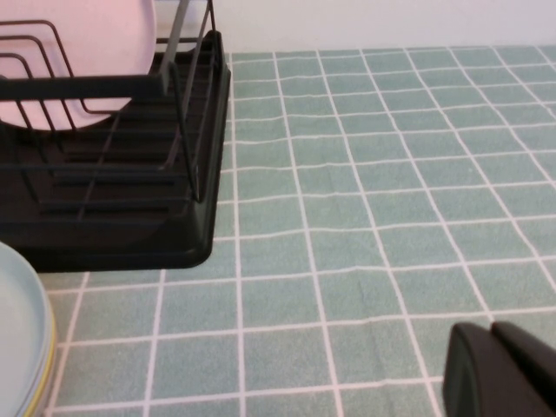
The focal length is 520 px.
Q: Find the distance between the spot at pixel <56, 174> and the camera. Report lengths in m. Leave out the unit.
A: 0.410
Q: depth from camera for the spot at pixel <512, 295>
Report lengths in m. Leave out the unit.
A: 0.346
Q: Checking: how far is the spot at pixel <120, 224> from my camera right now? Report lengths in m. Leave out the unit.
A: 0.354
